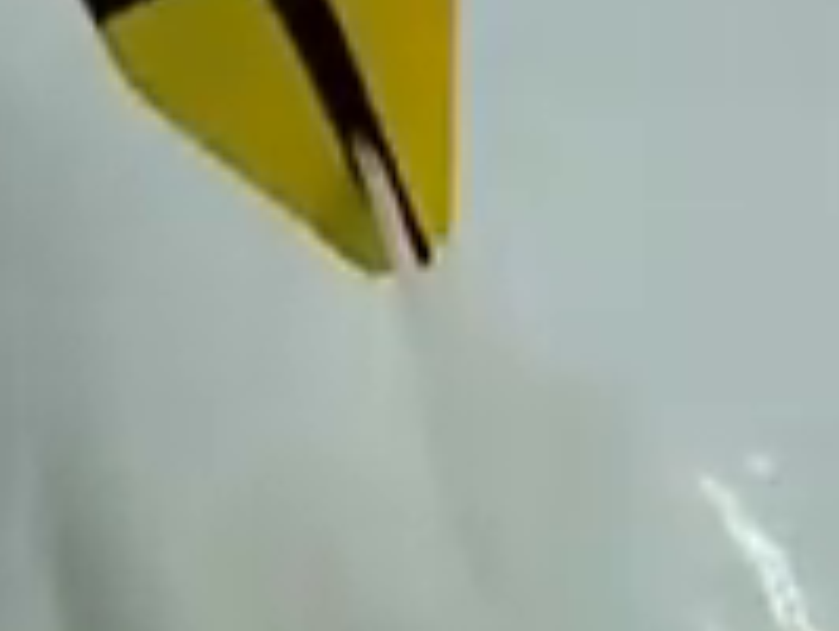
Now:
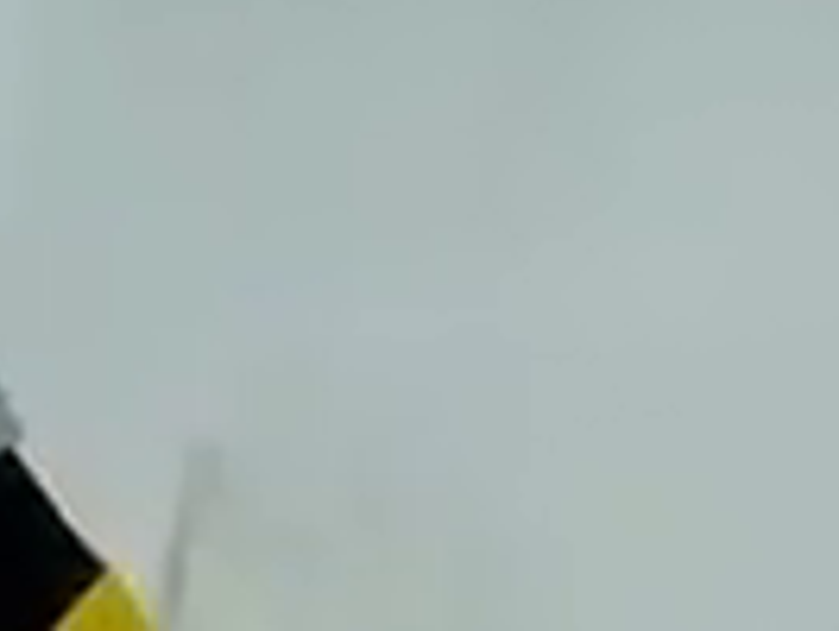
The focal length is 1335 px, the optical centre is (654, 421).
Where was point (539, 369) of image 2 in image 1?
[760, 81]
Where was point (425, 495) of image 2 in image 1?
[638, 158]
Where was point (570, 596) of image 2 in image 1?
[764, 273]
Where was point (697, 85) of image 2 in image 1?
out of view
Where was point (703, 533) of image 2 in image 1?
out of view
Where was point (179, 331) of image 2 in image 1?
out of view
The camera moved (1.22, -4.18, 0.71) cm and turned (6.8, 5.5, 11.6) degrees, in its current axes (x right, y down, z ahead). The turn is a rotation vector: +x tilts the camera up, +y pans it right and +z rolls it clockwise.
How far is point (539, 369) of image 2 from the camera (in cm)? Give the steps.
In image 1: (760, 81)
Lens distortion: too large to triangulate
Depth ≈ 41.0 cm
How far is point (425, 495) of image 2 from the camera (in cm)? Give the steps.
In image 1: (638, 158)
Lens distortion: small
Without the rotation = (638, 158) rotated by (-6.8, -5.5, -11.6) degrees = (475, 339)
Disparity in y = 339 - 495 = -156 px
Pixels from centre = 339 - 421 = -82 px
Depth = (focal length · move down - pixels from centre · move ahead) / disparity = (1335 · (-4.18) - (-82) · 0.71) / (-156) = (-5580.3 - (-58.22)) / (-156) = -5522.08 / (-156) = 35.4 cm
